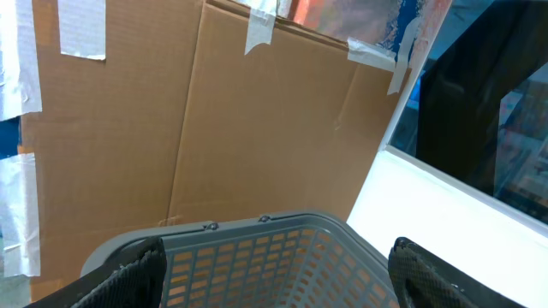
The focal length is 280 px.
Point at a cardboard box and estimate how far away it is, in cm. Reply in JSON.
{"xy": [189, 132], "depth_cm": 47.8}
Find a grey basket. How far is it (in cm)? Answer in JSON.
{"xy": [286, 259], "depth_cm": 54.6}
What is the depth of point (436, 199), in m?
0.724
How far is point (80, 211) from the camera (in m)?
0.437
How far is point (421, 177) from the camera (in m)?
0.755
